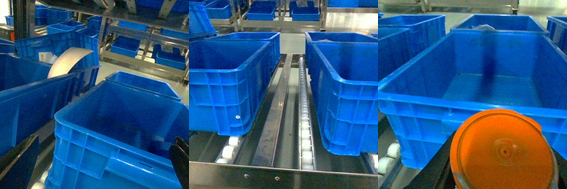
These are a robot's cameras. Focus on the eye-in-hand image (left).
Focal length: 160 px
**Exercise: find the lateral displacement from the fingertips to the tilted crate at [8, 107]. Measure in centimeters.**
left by 18.3 cm

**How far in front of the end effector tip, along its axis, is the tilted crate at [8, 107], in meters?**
0.213 m

